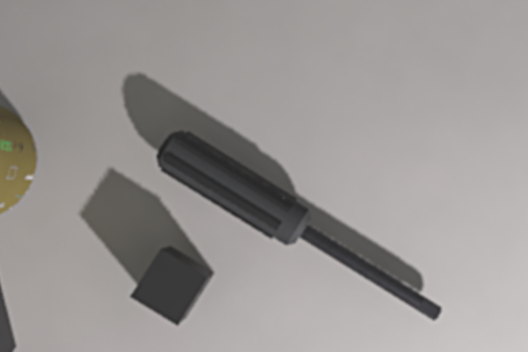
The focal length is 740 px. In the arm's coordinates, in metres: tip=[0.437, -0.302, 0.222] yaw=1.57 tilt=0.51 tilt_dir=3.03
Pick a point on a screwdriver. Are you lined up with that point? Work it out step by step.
Screwdriver: at (267, 208)
Where the gripper would land: (299, 235)
Gap right in the picture: about -0.013 m
Gap up in the picture: about 0.013 m
Picture right, in the arm's axes = (cos(yaw), sin(yaw)) = (cos(1.57), sin(1.57)) = (0.001, 1.000)
Picture up, in the arm's axes = (-sin(yaw), cos(yaw)) = (-1.000, 0.001)
Move = gap right * picture right + gap up * picture up = -0.013 * (0.001, 1.000) + 0.013 * (-1.000, 0.001) = (-0.013, -0.013) m
Target = tip + move = (0.437, -0.302) + (-0.013, -0.013) = (0.424, -0.315) m
Distance to move = sqrt((-0.013)^2 + (-0.013)^2) = 0.018 m
Lined up (within 0.02 m)? 0.018 < 0.02, so yes
